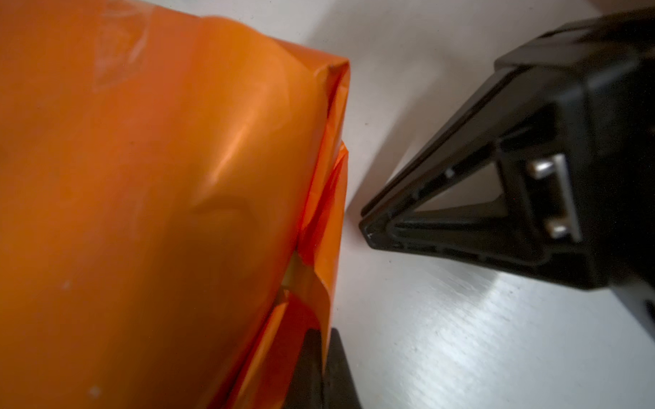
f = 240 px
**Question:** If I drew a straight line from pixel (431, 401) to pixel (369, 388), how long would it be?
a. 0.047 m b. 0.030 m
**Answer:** b.

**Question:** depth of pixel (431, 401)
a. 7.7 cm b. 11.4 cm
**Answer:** b.

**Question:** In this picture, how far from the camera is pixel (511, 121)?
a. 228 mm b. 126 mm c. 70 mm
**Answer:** c.

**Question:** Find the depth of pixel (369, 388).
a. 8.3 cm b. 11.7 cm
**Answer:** b.

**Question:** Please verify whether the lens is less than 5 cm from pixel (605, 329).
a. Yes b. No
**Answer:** b.

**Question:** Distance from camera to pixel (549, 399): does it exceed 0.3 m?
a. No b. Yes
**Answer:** a.

